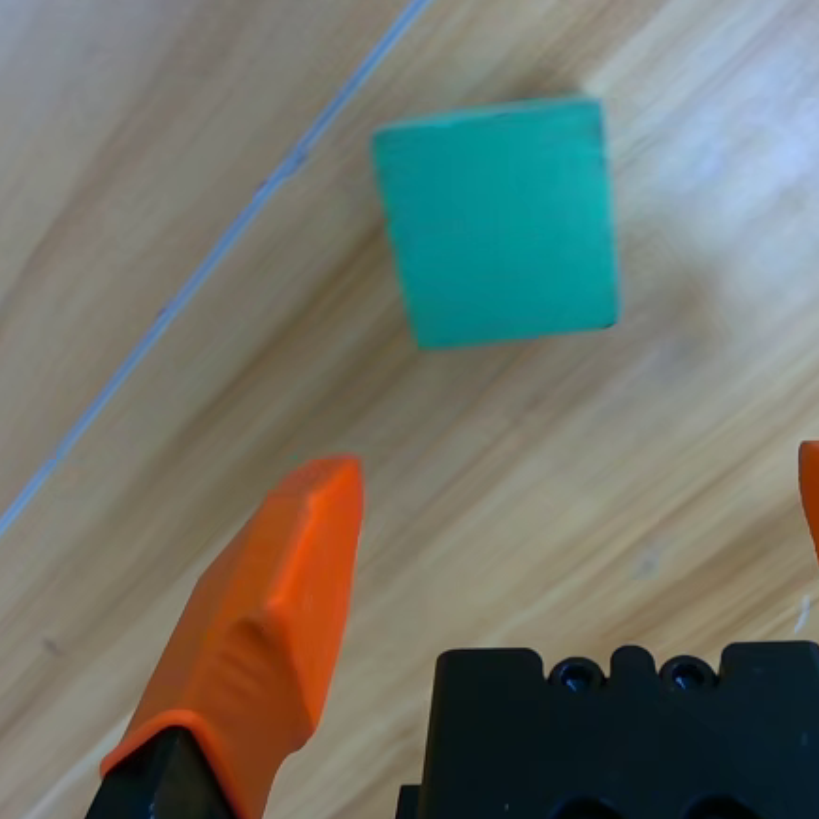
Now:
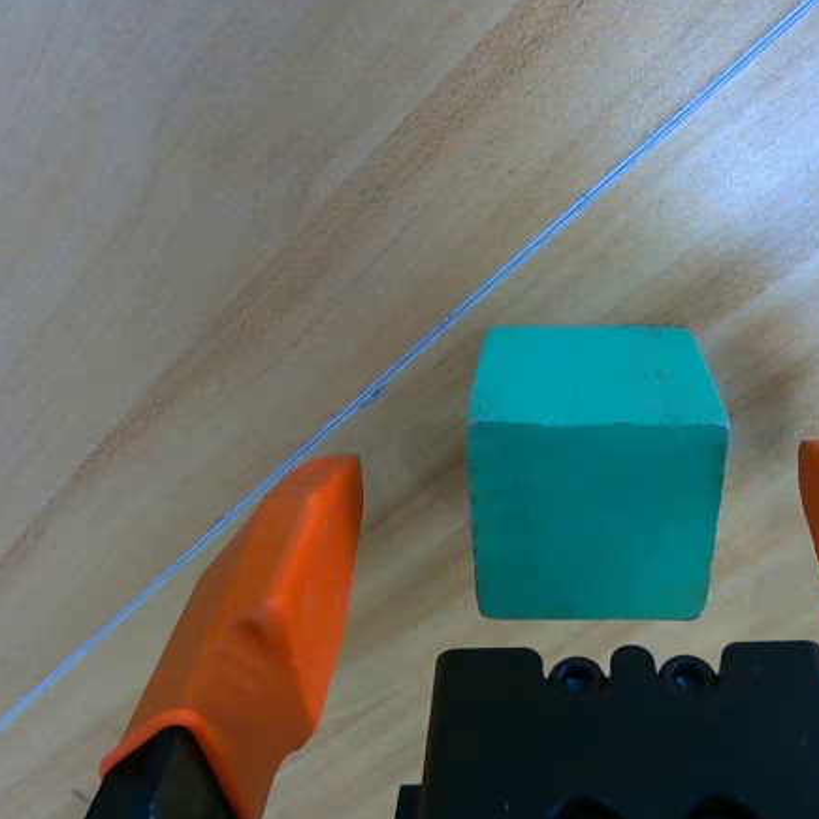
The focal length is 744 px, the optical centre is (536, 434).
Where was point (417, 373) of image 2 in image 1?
[335, 134]
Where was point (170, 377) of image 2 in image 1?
[106, 155]
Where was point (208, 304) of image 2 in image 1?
[135, 72]
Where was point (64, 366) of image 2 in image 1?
[6, 149]
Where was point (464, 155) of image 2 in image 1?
out of view
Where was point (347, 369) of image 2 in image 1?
[270, 135]
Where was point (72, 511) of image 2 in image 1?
[23, 311]
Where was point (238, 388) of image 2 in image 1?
[170, 163]
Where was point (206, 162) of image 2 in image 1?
out of view
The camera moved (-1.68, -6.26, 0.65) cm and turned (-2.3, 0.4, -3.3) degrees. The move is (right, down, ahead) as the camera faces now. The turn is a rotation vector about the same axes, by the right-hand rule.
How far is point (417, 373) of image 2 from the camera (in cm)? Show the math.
Same point in image 1: (335, 134)
Lens distortion: small
Without the rotation = (335, 134) rotated by (2.3, -0.4, 3.3) degrees = (345, 87)
Disparity in y = 87 − 373 = -286 px
Pixels from centre = 87 − 434 = -347 px
Depth = (focal length × move down − pixels from centre × move ahead) ÷ disparity = (744 × (-6.26) − (-347) × 0.65) ÷ (-286) = (-4657.44 − (-225.55)) ÷ (-286) = -4431.89 ÷ (-286) = 15.5 cm
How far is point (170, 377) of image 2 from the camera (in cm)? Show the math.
Same point in image 1: (106, 155)
Lens distortion: small
Without the rotation = (106, 155) rotated by (2.3, -0.4, 3.3) degrees = (110, 94)
Disparity in y = 94 − 377 = -283 px
Pixels from centre = 94 − 434 = -340 px
Depth = (focal length × move down − pixels from centre × move ahead) ÷ disparity = (744 × (-6.26) − (-340) × 0.65) ÷ (-283) = (-4657.44 − (-221)) ÷ (-283) = -4436.44 ÷ (-283) = 15.7 cm
